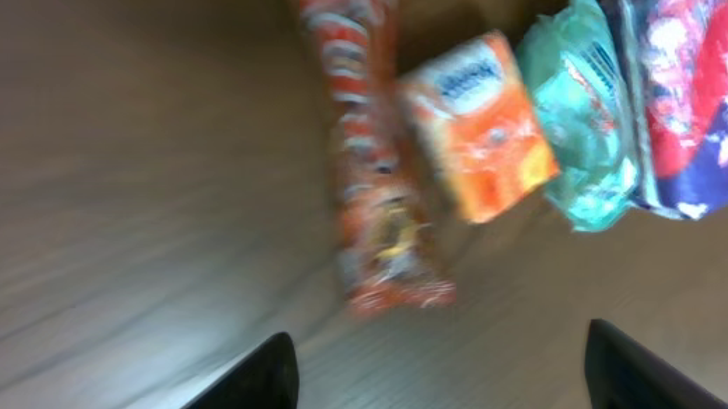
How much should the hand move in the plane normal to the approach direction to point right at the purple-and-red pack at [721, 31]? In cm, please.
right 13.8 cm / up 5.5 cm
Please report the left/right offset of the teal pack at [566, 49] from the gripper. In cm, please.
right 6.0 cm
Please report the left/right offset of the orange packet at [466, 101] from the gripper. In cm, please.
right 1.5 cm
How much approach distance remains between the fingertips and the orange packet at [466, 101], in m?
about 0.125 m
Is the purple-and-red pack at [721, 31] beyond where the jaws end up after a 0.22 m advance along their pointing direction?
no
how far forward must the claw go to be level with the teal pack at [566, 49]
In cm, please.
about 14.0 cm
